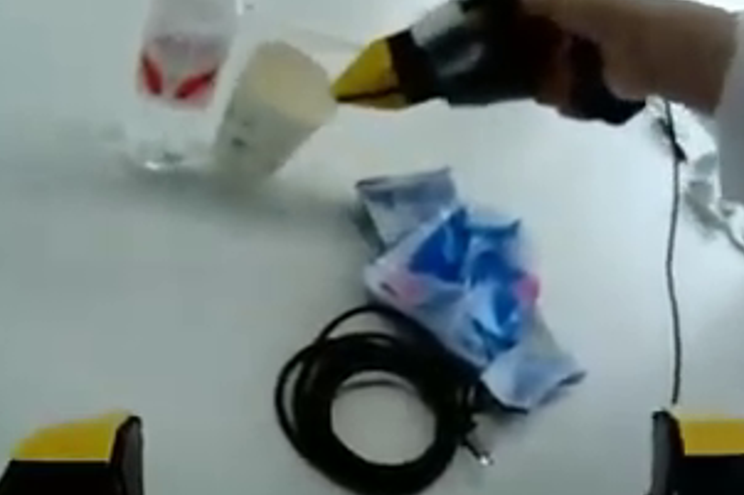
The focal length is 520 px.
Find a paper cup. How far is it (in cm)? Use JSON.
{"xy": [284, 102], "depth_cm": 32.5}
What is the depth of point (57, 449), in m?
0.079
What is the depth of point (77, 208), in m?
0.281
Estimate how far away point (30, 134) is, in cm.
29.7
